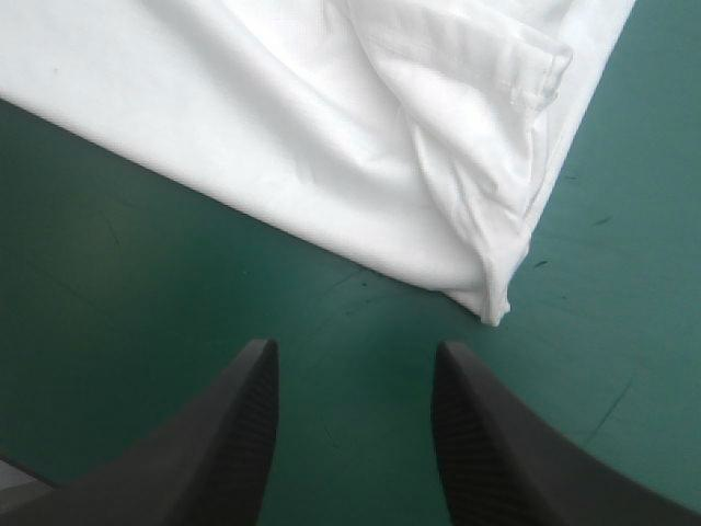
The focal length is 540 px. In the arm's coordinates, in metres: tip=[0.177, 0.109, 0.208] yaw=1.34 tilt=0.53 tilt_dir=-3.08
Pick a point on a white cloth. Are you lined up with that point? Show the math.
White cloth: pixel (398, 132)
Where the gripper would land: (397, 346)
Error right in the picture: about 0.001 m
Error up in the picture: about 0.098 m
Picture right, in the arm's axes = (cos(yaw), sin(yaw)) = (cos(1.34), sin(1.34)) = (0.229, 0.973)
Picture up, in the arm's axes = (-sin(yaw), cos(yaw)) = (-0.973, 0.229)
Move = error right * picture right + error up * picture up = 0.001 * (0.229, 0.973) + 0.098 * (-0.973, 0.229) = (-0.095, 0.023) m
Target = tip + move = (0.177, 0.109) + (-0.095, 0.023) = (0.082, 0.132) m
Length of the move = sqrt((-0.095)^2 + 0.023^2) = 0.098 m
Lined up (within 0.02 m)? 0.098 >= 0.02, so no
